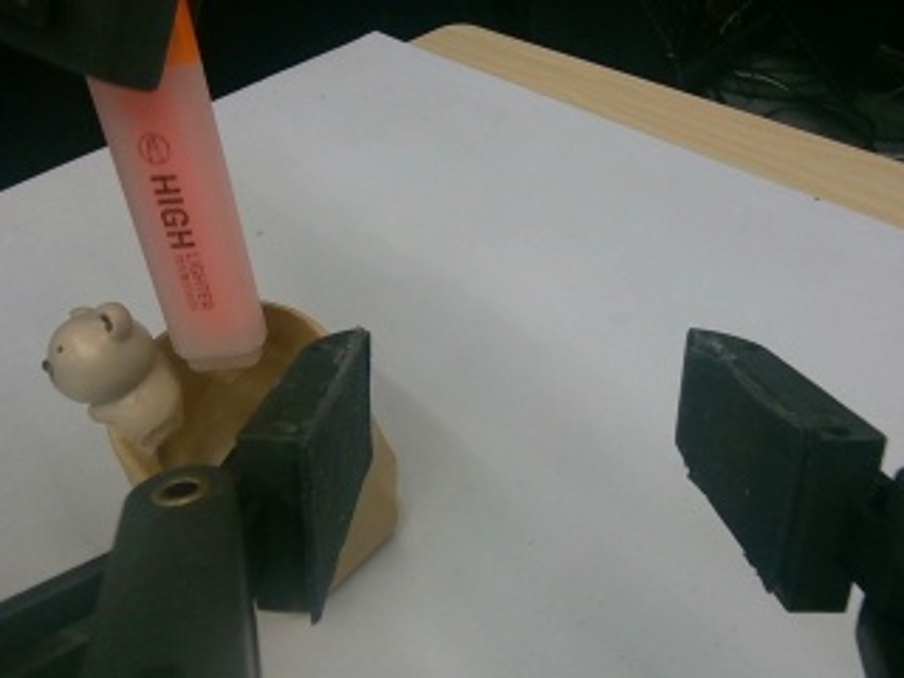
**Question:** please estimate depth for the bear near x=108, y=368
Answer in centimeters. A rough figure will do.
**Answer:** approximately 16 cm

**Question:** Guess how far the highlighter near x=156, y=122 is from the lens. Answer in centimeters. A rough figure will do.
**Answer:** approximately 14 cm

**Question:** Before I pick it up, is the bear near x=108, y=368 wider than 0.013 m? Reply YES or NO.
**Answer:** YES

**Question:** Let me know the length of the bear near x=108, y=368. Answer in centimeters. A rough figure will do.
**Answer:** approximately 4 cm

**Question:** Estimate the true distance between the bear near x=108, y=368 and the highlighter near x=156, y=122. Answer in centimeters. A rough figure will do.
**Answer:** approximately 6 cm

